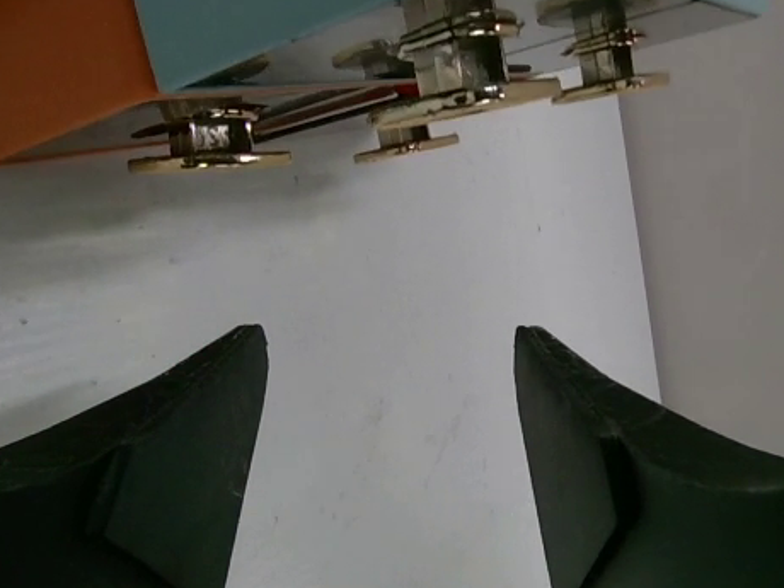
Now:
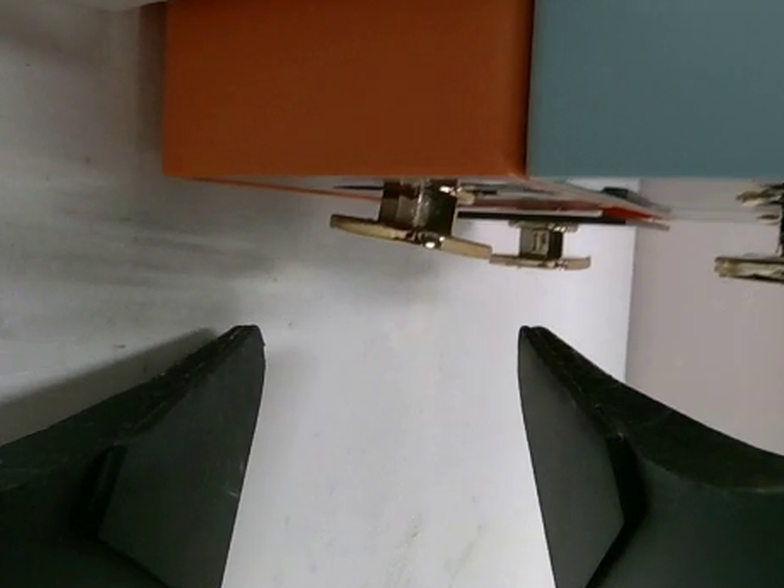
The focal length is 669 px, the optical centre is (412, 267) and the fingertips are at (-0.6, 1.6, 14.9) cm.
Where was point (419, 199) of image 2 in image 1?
[193, 129]
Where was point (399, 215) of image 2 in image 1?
[183, 147]
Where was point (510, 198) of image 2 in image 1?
[290, 104]
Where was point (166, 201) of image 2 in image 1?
[1, 187]
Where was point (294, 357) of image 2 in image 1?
[185, 287]
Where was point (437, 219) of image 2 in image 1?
[234, 140]
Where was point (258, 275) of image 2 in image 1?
[122, 226]
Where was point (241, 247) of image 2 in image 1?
[96, 207]
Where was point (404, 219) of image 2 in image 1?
[187, 149]
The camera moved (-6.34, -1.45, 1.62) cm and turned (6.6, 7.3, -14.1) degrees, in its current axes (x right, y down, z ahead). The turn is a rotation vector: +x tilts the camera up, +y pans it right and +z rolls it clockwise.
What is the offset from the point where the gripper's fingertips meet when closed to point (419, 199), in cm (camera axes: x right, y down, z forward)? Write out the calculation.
In image 1: (193, 129)
Lens distortion: small
Without the rotation = (193, 129) rotated by (-6.6, -7.3, 14.1) degrees = (134, 142)
Shift in x = 134 - 419 = -285 px
Pixels from centre = 134 - 412 = -278 px
Depth = (focal length · move right - pixels from centre · move ahead) / shift = (669 · (-6.34) - (-278) · 1.62) / (-285) = (-4241.46 - (-450.36)) / (-285) = -3791.1 / (-285) = 13.3 cm
Right of the camera = (x - centre x) · depth / focal length = (419 - 412) · 13.3 / 669 = 0.1 cm
Down from the camera = (y - centre y) · depth / focal length = (199 - 267) · 13.3 / 669 = -1.4 cm
From the fingertips = (right, down, depth) - fingertips = (0.1, -1.4, 13.3) - (-0.6, 1.6, 14.9) = (0.7, -3.0, -1.6) cm
If I closed now, would that point be between the fingertips? no
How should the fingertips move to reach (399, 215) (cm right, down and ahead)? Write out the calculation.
In image 1: (183, 147)
Lens distortion: small
Without the rotation = (183, 147) rotated by (-6.6, -7.3, 14.1) degrees = (118, 156)
Shift in x = 118 - 399 = -281 px
Pixels from centre = 118 - 412 = -294 px
Depth = (focal length · move right - pixels from centre · move ahead) / shift = (669 · (-6.34) - (-294) · 1.62) / (-281) = (-4241.46 - (-476.28)) / (-281) = -3765.18 / (-281) = 13.4 cm
Right of the camera = (x - centre x) · depth / focal length = (399 - 412) · 13.4 / 669 = -0.3 cm
Down from the camera = (y - centre y) · depth / focal length = (215 - 267) · 13.4 / 669 = -1.0 cm
From the fingertips = (right, down, depth) - fingertips = (-0.3, -1.0, 13.4) - (-0.6, 1.6, 14.9) = (0.3, -2.6, -1.5) cm
If I closed now, would that point be between the fingertips? no
